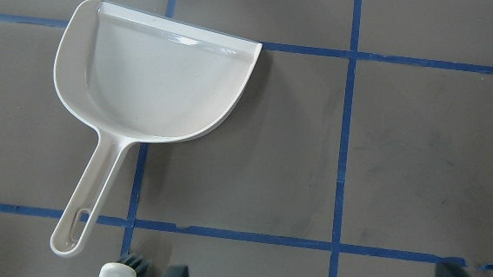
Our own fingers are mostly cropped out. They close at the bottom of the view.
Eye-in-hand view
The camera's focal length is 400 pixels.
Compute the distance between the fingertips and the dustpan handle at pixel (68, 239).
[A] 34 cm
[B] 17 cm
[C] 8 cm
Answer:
A
